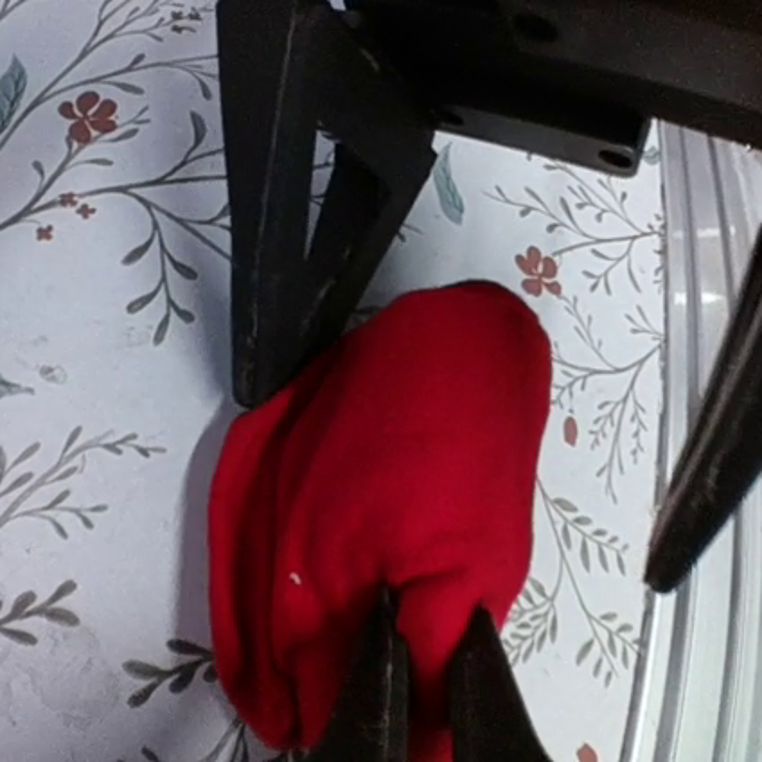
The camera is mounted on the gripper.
The metal rail seen at [737, 671] lies roughly 13.3 centimeters from the fingertips.
In the left-right direction, the red sock roll seen at [378, 491] is displaced from the claw by 0.7 centimeters to the left.
The forward distance from the fingertips along the approach axis to the red sock roll seen at [378, 491] is 0.7 centimeters.
